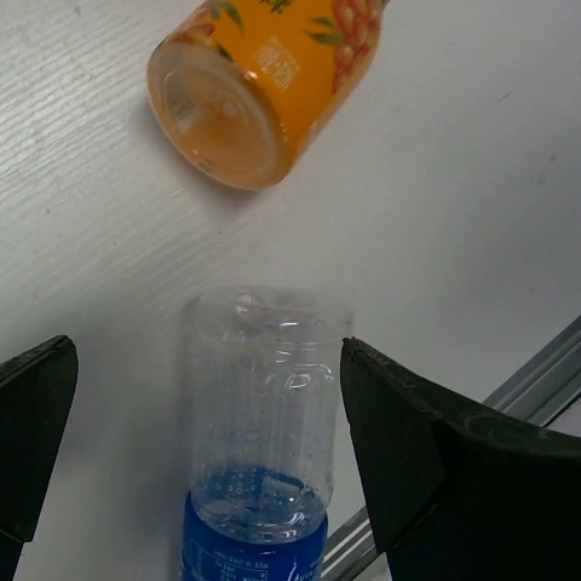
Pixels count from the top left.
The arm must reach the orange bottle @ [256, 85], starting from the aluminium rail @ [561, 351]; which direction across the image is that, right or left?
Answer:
Left.
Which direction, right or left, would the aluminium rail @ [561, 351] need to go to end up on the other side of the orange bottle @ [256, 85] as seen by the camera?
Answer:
Left.
